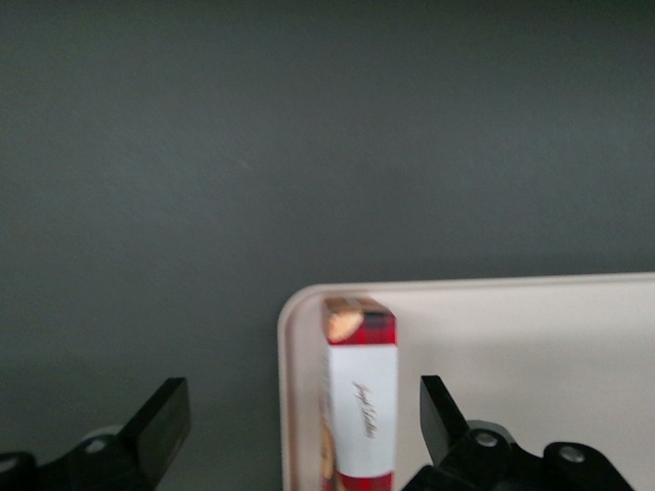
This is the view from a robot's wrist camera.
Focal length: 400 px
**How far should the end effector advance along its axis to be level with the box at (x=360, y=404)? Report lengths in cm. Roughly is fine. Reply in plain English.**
The forward offset of the box at (x=360, y=404) from the gripper's fingertips along the gripper's pointing direction is 5 cm.

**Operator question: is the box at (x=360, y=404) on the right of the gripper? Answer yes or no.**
Yes.

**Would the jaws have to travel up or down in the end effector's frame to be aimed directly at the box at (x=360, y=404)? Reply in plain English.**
In the end effector's frame, pointing straight at the box at (x=360, y=404) requires the gripper to move down.

